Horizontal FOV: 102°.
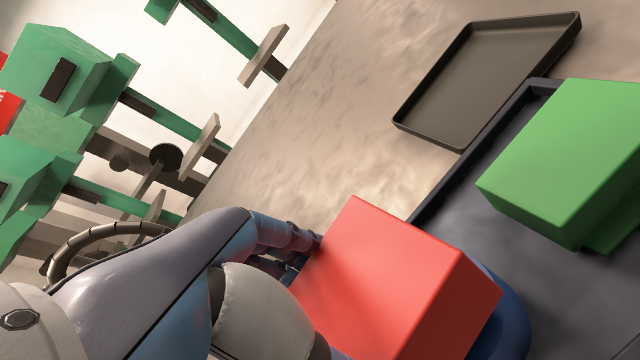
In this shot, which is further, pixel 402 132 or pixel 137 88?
pixel 137 88

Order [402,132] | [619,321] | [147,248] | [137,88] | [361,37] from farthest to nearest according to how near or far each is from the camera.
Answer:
[137,88], [361,37], [402,132], [619,321], [147,248]

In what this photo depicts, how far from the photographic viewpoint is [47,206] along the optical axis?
2.265 metres

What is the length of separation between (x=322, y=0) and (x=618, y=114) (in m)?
5.472

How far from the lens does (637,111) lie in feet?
0.494

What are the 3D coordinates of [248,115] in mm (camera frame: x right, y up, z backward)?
(-1315, 1186, -4767)

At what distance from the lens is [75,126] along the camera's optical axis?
2.759m

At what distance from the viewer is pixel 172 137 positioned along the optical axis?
4.669 metres

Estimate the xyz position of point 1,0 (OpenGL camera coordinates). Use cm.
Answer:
(-403.7, 227.5, -328.5)

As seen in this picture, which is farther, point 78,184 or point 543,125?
point 78,184

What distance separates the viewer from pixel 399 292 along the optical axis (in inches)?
4.56

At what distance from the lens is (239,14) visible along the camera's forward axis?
4.260 metres

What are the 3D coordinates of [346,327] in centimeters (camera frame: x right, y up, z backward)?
(1.3, -7.1, -12.5)

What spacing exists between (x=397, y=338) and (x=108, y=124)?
5498 mm

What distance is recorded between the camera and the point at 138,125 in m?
4.400

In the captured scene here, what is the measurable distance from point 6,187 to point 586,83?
292.7cm

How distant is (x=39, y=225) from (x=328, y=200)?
454.4 cm

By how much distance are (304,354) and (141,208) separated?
3205 mm

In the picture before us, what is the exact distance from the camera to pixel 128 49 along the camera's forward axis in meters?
3.936

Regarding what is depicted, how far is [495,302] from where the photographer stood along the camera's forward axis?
0.444 feet

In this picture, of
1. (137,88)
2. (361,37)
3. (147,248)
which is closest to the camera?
(147,248)

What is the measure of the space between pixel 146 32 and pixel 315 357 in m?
5.193

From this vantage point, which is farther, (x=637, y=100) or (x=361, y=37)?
(x=361, y=37)
